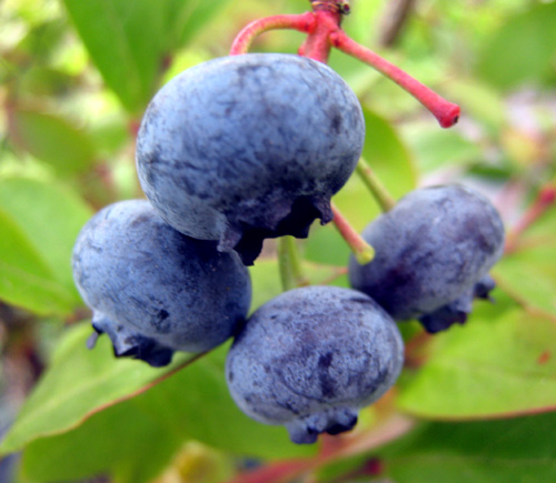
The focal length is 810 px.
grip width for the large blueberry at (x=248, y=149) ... 1.3 centimetres
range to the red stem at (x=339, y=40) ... 5.2 centimetres
